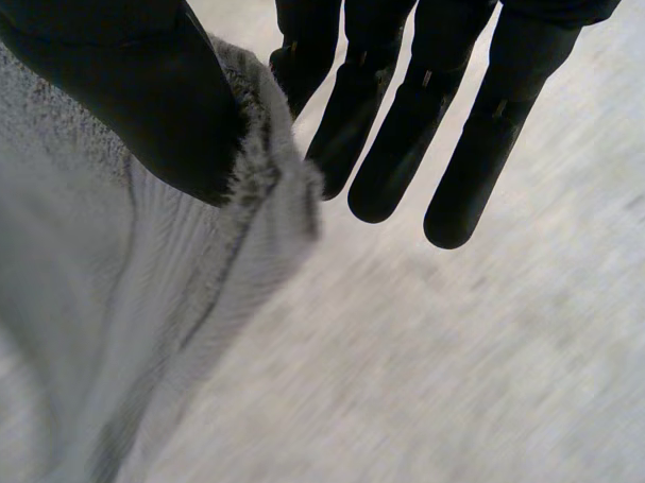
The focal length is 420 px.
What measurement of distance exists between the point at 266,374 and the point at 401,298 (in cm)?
16.3

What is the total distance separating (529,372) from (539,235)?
0.145 m

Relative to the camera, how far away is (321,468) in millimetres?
441

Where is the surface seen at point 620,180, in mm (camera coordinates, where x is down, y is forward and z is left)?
(-65, 444, -317)

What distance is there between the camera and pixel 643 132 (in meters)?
0.444

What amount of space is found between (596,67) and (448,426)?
0.415 metres

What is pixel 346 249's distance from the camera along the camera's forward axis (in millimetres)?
444

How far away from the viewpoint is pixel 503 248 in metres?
0.445

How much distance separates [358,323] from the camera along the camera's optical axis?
0.445 meters

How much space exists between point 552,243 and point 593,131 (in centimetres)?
12.9

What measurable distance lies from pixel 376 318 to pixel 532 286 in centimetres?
16.9

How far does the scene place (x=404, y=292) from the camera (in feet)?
1.459

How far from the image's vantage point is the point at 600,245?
443mm

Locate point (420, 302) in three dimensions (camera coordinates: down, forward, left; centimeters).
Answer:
(6.4, 44.5, -10.3)

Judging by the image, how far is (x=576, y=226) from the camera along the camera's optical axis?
44.4cm

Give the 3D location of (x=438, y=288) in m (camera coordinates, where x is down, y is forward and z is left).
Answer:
(0.049, 0.445, -0.122)

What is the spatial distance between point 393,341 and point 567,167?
26.3cm

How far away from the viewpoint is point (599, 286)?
44.2cm
